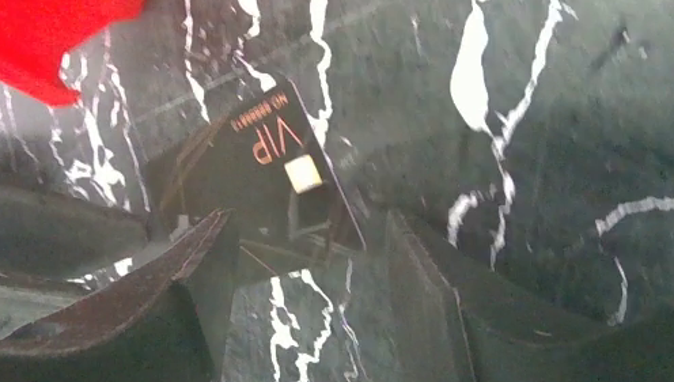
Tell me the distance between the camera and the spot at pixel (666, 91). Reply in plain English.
It's 11.0 cm away.
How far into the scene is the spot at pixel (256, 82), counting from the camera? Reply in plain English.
Maybe 17.0 cm.
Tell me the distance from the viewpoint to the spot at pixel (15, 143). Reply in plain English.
The spot at pixel (15, 143) sits about 27.1 cm away.
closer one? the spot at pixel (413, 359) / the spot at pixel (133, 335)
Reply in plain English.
The closer one is the spot at pixel (133, 335).
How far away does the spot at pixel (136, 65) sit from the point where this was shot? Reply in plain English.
About 20.0 cm.
